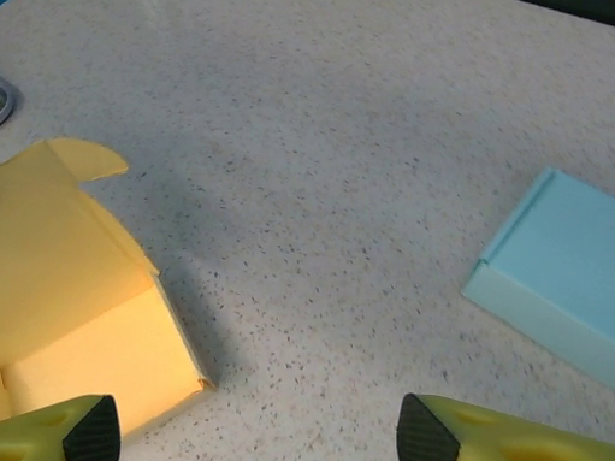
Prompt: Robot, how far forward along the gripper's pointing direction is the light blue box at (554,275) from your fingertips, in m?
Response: Roughly 0.203 m.

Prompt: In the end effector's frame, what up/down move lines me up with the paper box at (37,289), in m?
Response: For the arm to point straight at the paper box at (37,289), its up/down shift in the gripper's frame is 0.091 m down.

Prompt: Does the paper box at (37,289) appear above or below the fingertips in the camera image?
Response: In the camera image, the paper box at (37,289) is above the fingertips.

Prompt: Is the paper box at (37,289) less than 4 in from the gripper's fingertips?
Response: no

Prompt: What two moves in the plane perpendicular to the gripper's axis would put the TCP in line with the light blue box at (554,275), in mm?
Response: You'd move 200 mm to the right and 85 mm down.

